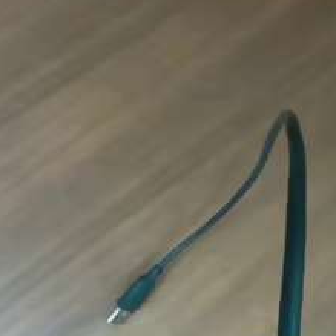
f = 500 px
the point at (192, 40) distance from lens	410 millimeters.
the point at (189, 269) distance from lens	357 millimeters.
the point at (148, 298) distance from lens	358 millimeters.
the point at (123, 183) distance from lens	386 millimeters.
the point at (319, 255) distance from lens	341 millimeters.
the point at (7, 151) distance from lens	412 millimeters.
